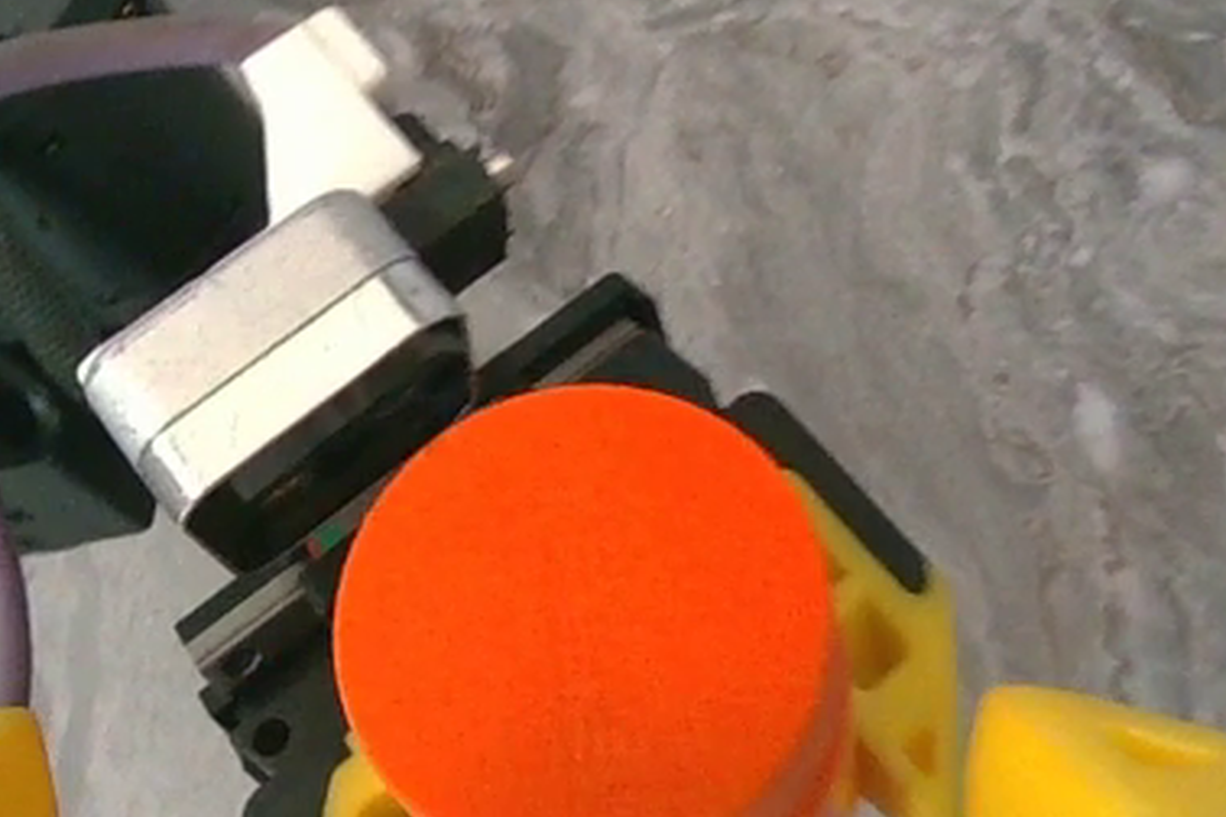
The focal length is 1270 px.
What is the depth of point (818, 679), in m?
0.11
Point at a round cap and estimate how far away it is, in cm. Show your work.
Location: (588, 650)
Opposite edges: (345, 697), (829, 600)
Apparent size = sqrt((829 - 345)^2 + (697 - 600)^2) = 494 px
True size ≈ 4.6 cm
Depth = focal length * true size / apparent size = 1270 * 4.6 / 494 = 11.8 cm
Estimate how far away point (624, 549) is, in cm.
12.3
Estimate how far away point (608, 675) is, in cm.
11.6
